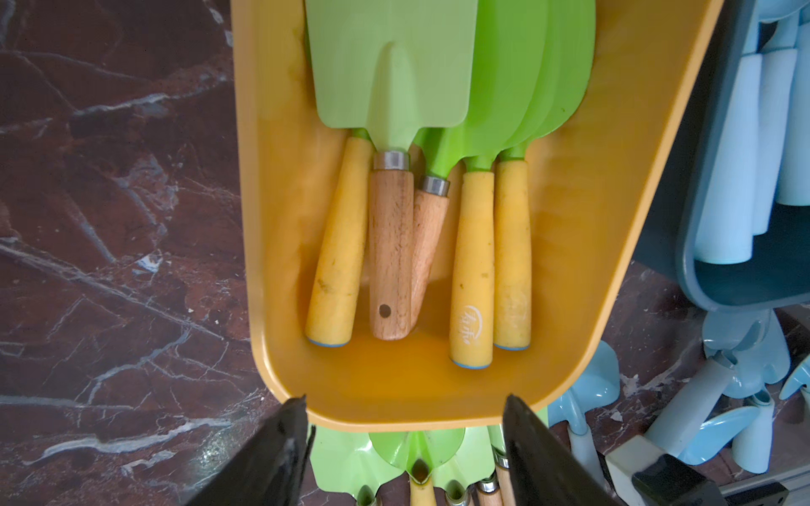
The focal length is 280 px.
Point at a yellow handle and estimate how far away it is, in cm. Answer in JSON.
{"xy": [336, 287], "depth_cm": 14.3}
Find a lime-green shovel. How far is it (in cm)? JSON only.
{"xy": [392, 49], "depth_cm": 12.2}
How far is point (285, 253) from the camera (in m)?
0.133
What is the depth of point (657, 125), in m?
0.121
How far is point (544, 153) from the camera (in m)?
0.174
